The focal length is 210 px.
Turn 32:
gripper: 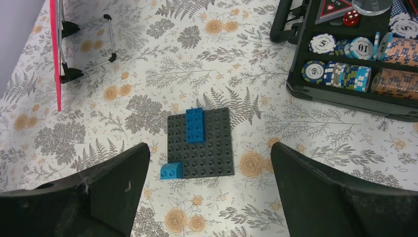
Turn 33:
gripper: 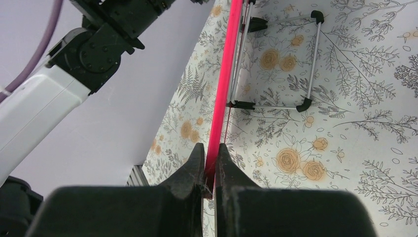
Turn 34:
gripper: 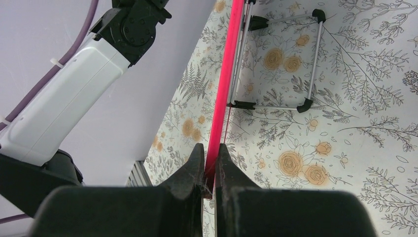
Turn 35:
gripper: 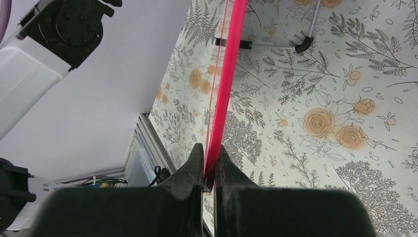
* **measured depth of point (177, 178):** 8.5 cm
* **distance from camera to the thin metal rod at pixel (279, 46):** 32.2 cm
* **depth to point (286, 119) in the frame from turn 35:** 32.0 cm
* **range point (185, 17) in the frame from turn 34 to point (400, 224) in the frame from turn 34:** 57.1 cm
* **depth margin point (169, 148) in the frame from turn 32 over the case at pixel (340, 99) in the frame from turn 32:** 7.9 cm
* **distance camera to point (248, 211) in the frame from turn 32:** 36.1 cm
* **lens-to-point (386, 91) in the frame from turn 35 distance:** 23.1 cm
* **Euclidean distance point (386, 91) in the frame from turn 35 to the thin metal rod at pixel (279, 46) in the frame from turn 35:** 15.1 cm
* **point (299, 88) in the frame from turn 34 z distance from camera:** 33.4 cm
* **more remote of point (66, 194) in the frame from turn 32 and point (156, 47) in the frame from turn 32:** point (156, 47) in the frame from turn 32
